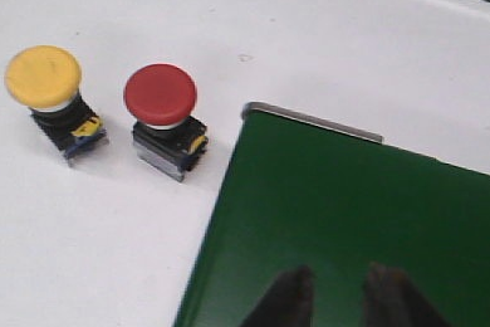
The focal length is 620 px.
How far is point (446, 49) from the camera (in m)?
0.470
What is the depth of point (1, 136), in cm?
39.0
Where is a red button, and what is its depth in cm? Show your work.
Pixel: (160, 92)
Edge pixels: (125, 95), (195, 95)
Size in pixels = 195 − 125 = 70 px
Real size ≈ 3.7 cm
Distance from the camera = focal length × real size / size in pixels = 620 × 3.7 / 70 = 32.8 cm
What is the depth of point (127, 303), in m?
0.359
